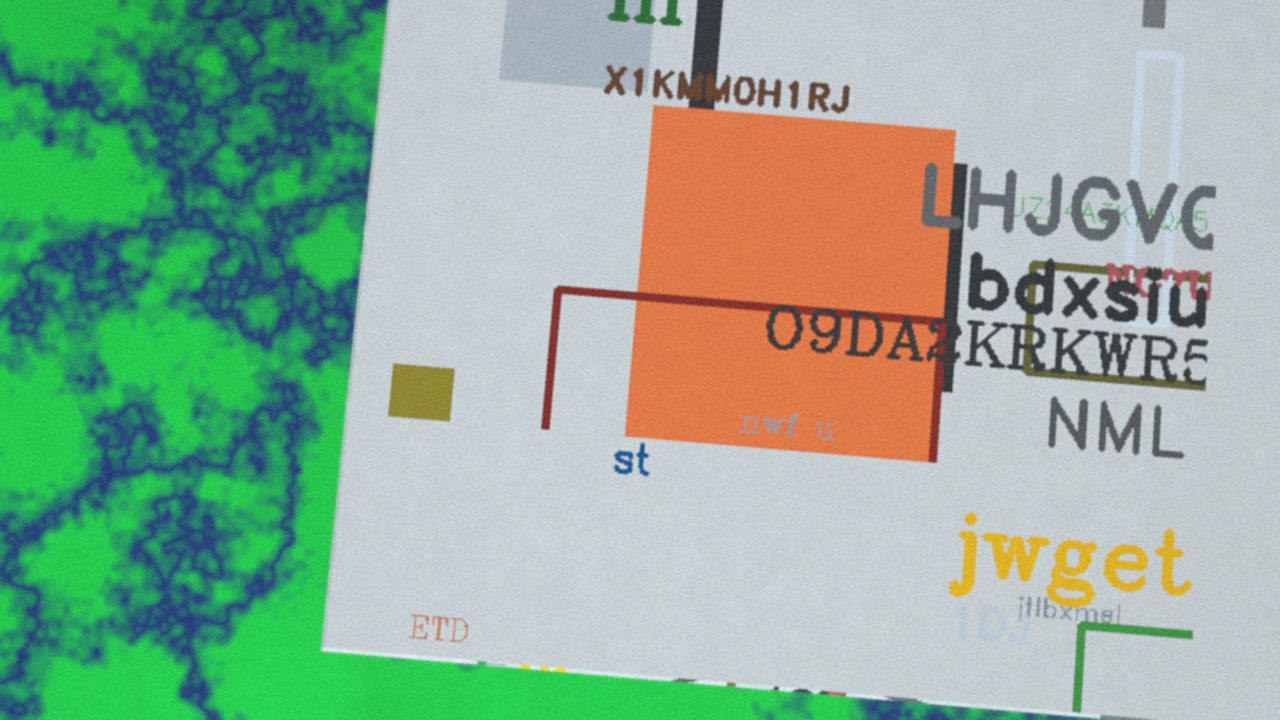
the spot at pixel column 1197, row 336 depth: 14 in
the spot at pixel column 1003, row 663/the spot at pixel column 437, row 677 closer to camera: the spot at pixel column 1003, row 663
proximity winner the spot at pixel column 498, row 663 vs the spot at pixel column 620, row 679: the spot at pixel column 498, row 663
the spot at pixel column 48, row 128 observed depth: 16 in
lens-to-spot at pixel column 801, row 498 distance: 13 in
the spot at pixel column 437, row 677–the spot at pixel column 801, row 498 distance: 4 in
